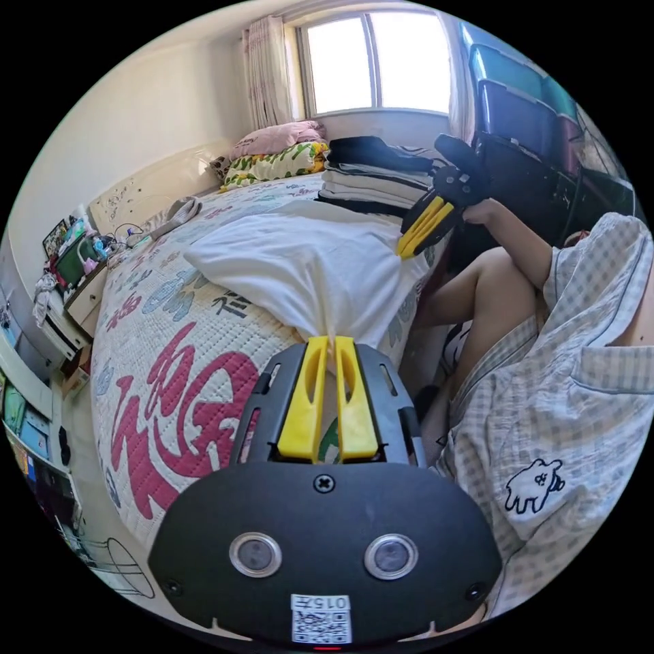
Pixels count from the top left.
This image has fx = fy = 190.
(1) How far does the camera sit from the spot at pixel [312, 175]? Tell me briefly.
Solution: 1154 mm from the camera.
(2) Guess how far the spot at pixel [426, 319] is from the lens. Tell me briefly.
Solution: Maybe 645 mm.
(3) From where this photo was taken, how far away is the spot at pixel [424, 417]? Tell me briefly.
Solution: I'd say 519 mm.
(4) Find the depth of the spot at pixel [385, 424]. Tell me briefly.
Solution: I'd estimate 68 mm.
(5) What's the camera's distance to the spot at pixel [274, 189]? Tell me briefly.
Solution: It's about 783 mm away.
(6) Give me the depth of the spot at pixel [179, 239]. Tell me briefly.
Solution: Looks like 537 mm.
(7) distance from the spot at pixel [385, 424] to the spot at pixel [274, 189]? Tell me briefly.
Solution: About 1087 mm apart.
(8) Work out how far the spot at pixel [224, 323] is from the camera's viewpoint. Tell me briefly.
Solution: About 227 mm.
